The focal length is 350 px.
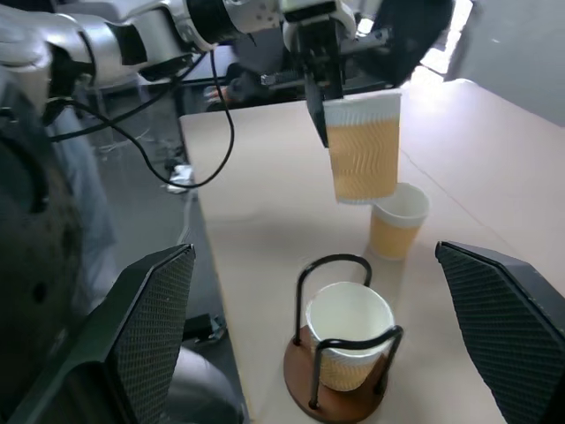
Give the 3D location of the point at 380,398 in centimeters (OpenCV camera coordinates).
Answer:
(9.4, 17.3, 32.7)

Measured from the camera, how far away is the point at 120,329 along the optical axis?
0.205 ft

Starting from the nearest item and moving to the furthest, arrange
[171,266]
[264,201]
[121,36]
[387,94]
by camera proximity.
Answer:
[171,266]
[387,94]
[121,36]
[264,201]

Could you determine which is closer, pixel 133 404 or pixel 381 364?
pixel 133 404

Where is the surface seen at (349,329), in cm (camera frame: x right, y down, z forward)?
(6.1, 10.0, 30.5)

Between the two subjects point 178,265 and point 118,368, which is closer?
point 118,368

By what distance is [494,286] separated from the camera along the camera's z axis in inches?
3.06

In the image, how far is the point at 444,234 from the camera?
1.646 ft

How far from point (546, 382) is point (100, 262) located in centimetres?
102.9

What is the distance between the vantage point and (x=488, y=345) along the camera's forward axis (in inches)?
3.15

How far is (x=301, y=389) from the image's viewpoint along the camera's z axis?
334mm

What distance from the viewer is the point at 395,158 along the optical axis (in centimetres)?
30.2

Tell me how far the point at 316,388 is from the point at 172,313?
0.25m

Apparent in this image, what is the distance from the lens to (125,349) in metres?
0.06

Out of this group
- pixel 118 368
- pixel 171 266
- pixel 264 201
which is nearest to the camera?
pixel 118 368

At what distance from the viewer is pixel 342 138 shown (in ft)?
0.95

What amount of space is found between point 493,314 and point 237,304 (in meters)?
0.36

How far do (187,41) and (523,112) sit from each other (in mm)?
795

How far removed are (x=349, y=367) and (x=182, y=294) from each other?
234 mm

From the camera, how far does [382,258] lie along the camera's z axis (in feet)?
1.52

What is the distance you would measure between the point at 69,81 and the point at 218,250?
25.8 cm

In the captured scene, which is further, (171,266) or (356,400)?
(356,400)

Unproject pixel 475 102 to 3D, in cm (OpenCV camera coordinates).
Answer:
(47.4, -26.9, 84.3)
